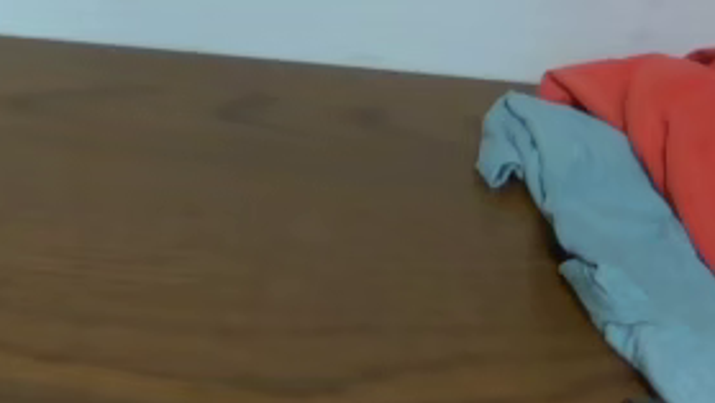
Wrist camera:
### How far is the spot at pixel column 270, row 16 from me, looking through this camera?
about 585 mm

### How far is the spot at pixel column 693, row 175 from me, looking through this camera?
about 482 mm

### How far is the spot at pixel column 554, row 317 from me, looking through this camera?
about 412 mm

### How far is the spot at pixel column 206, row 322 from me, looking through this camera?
about 360 mm

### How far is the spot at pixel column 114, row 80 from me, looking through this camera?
about 538 mm

